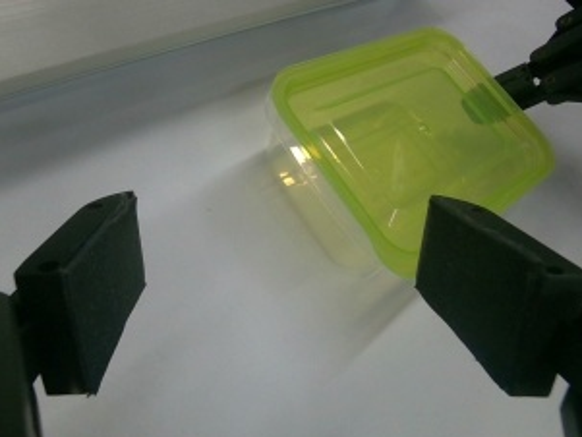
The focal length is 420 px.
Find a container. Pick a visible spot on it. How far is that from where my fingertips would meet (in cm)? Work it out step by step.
Where the fingertips would meet: at (271, 214), depth ≈ 10.8 cm
Container: at (403, 128), depth ≈ 22.7 cm
Forward = object depth - fingertip depth = 22.7 - 10.8 = 11.9 cm
Right of the fingertips ≈ 7.6 cm
Down from the fingertips ≈ -5.2 cm
Distance = √(forward² + right² + down²) = √(11.9² + 7.6² + (-5.2)²) = 15.0 cm
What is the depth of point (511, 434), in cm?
20.7
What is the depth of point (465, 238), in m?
0.092
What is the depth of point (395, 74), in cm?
23.1
